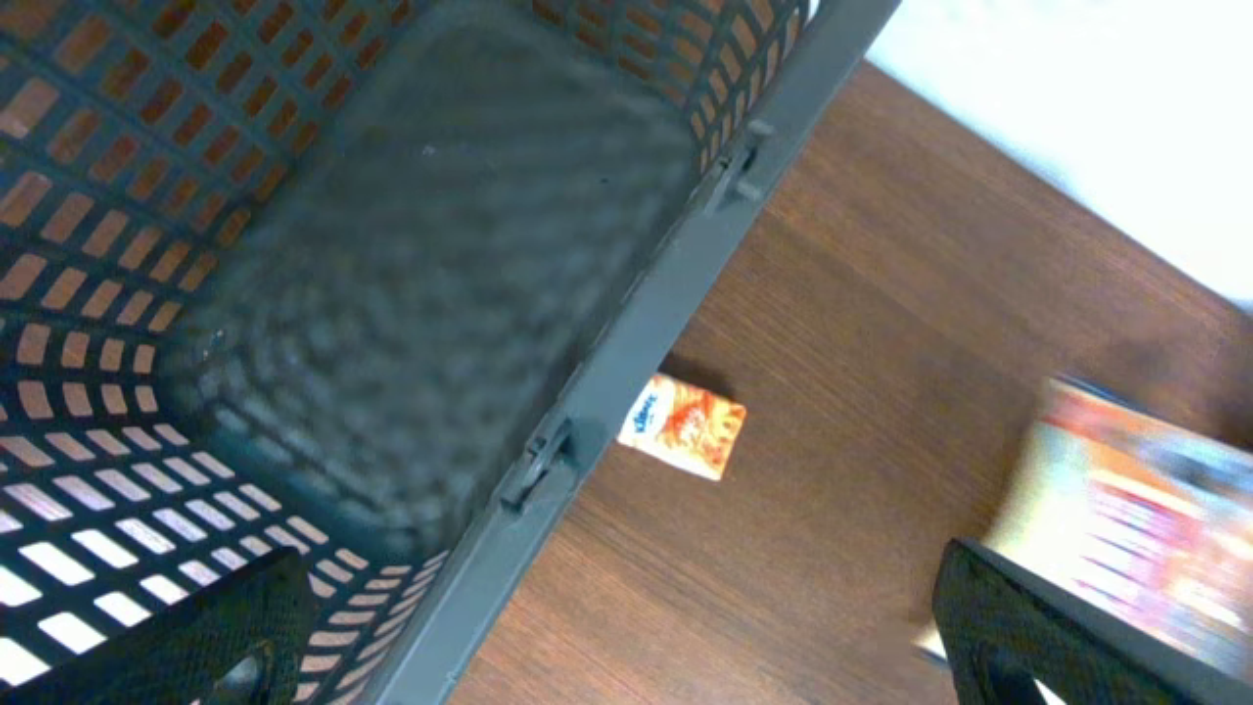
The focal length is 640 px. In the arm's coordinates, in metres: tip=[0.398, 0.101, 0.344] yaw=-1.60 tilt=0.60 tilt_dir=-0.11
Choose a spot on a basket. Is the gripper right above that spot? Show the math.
Basket: at (376, 214)
Going straight down, the gripper lands at: (597, 475)
Gap right in the picture ≈ -0.154 m
Gap up in the picture ≈ 0.175 m
Picture right, in the arm's axes = (cos(yaw), sin(yaw)) = (cos(-1.60), sin(-1.60)) = (-0.029, -1.000)
Picture up, in the arm's axes = (-sin(yaw), cos(yaw)) = (1.000, -0.029)
Move = gap right · picture right + gap up · picture up = -0.154 · (-0.029, -1.000) + 0.175 · (1.000, -0.029) = (0.179, 0.149) m
Goal = tip + move = (0.398, 0.101) + (0.179, 0.149) = (0.577, 0.250) m
Length of the move = √(0.179² + 0.149²) = 0.233 m
Lined up (within 0.02 m)? 0.233 ≥ 0.02, so no
